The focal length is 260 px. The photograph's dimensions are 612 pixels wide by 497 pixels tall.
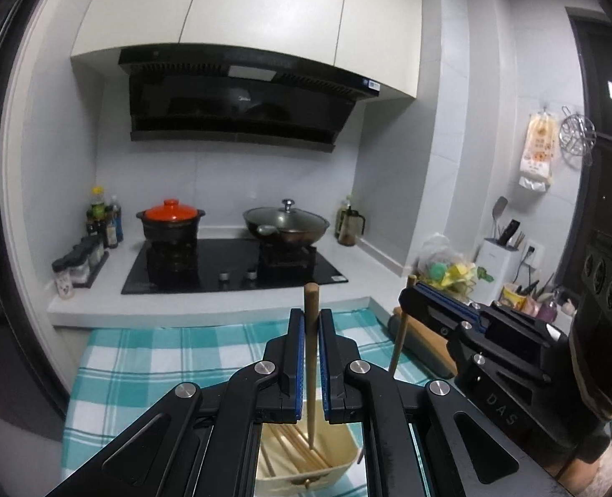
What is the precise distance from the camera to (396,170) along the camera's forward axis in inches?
39.78

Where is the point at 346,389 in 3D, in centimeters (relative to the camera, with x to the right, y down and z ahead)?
(1.3, 4.5, 7.2)

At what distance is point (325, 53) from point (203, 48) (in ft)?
1.26

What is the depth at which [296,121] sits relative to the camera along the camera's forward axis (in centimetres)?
95.1

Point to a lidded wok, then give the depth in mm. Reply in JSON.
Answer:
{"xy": [288, 226], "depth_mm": 868}

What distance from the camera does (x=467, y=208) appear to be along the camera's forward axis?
2.887ft

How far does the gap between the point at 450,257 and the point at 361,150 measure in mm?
701

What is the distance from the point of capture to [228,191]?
43.46 inches

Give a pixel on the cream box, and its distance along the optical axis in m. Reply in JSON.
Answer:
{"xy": [335, 471], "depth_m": 0.248}

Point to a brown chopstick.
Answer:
(309, 375)

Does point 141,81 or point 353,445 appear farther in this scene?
point 141,81

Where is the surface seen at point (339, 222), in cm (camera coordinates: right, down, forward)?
(17.2, -13.6, 132.3)

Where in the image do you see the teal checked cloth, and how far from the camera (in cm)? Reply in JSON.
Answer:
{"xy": [144, 375], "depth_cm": 44.2}

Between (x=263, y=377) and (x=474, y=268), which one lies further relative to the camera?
(x=474, y=268)

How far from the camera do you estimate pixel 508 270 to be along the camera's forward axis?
29.46 inches

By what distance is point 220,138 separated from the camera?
0.98m

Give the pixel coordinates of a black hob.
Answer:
(227,267)

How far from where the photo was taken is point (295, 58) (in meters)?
0.65

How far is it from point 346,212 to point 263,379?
120.4 centimetres

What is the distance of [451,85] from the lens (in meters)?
0.74

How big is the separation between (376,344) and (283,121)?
875 millimetres

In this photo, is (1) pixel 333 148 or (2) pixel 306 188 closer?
(1) pixel 333 148

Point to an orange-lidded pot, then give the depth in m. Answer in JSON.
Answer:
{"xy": [171, 223], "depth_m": 0.733}
